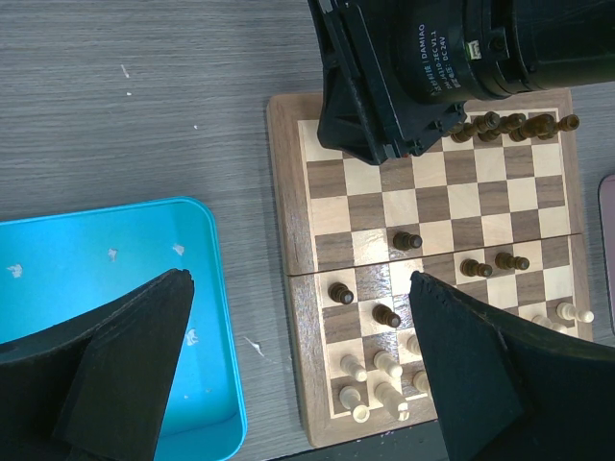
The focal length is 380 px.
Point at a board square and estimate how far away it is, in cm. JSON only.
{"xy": [366, 208], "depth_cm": 31.0}
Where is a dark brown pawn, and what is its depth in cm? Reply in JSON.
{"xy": [340, 293], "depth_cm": 29.7}
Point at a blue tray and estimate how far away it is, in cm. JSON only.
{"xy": [101, 254], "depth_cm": 28.7}
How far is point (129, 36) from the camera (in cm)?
29.3
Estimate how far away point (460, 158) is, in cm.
32.9
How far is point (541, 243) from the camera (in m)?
0.35
